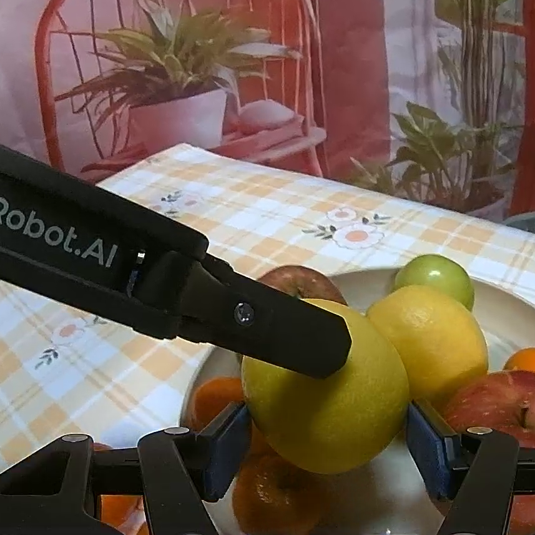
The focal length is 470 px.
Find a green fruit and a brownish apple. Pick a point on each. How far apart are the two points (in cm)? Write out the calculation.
Green fruit: at (428, 270), depth ≈ 23.7 cm
Brownish apple: at (299, 281), depth ≈ 21.8 cm
Gap across the image ≈ 6.5 cm
Depth gap = 23.7 - 21.8 = 1.9 cm
Total distance = sqrt(gap across the image^2 + depth gap^2) = sqrt(6.5^2 + 1.9^2) = 6.8 cm
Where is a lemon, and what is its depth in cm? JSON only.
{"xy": [331, 425], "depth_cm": 12.4}
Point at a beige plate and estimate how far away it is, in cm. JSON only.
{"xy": [379, 498], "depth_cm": 18.7}
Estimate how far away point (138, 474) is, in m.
0.084
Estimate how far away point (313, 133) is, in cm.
70.0
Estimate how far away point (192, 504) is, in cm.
6.9
